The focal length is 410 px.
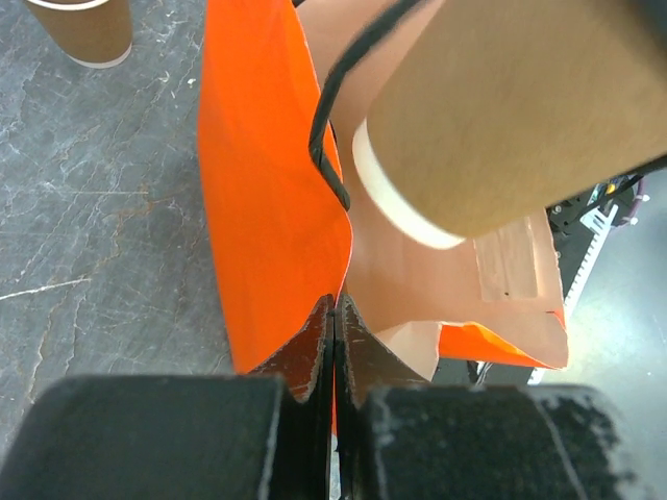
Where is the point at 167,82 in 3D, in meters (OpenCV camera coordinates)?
(-0.168, -0.165, 0.395)

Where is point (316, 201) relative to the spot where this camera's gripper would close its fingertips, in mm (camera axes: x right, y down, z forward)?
(-7, -37, 3)

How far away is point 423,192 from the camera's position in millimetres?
131

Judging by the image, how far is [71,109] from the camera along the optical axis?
0.365 meters

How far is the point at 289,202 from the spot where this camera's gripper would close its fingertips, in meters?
0.049

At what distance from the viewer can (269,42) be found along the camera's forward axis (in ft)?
0.511

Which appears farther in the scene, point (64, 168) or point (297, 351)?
point (64, 168)

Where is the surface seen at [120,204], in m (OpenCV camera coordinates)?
(-0.195, -0.042, 0.362)

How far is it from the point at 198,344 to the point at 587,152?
1.095 feet

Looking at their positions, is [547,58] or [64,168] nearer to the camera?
[547,58]

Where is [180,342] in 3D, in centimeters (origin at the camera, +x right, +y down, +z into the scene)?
(-13.8, 7.9, 35.4)

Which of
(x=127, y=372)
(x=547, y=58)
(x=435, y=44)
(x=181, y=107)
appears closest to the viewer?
(x=547, y=58)

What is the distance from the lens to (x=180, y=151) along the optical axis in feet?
1.265

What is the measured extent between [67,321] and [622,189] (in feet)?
2.109

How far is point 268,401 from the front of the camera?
3.5 centimetres

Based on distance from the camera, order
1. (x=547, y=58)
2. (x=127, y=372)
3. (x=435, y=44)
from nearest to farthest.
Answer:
(x=547, y=58) → (x=435, y=44) → (x=127, y=372)

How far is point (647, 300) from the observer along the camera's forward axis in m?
0.507

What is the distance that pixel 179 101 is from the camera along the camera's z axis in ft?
1.294

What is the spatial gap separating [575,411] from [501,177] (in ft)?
0.308

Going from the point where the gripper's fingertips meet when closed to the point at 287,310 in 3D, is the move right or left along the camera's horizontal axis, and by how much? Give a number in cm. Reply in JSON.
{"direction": "left", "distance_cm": 2.2}

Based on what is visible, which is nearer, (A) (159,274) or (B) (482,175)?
(B) (482,175)

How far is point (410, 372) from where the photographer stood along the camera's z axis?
84 mm

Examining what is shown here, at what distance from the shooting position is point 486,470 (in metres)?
0.030

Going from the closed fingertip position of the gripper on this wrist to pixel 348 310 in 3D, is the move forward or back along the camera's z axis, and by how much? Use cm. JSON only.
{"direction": "back", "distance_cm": 2.2}

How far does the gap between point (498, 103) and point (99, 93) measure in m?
0.394

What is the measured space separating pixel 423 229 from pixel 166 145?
321mm

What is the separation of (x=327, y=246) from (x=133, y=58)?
1.182ft
